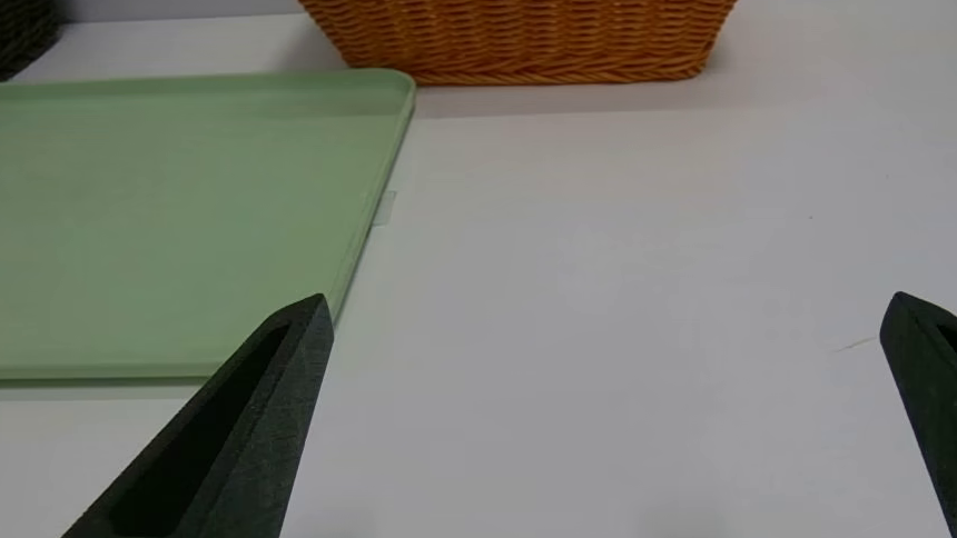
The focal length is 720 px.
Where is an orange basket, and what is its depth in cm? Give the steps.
Position in the image: (464, 13)
Edges: (309, 13), (727, 13)
Span in pixels = 727 − 309 = 418 px
Physical span ≈ 24.4 cm
Depth = focal length × physical span ÷ span in pixels = 720 × 24.4 ÷ 418 = 42.0 cm
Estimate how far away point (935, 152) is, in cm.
37.2
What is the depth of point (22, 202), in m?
0.37
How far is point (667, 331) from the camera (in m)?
0.28
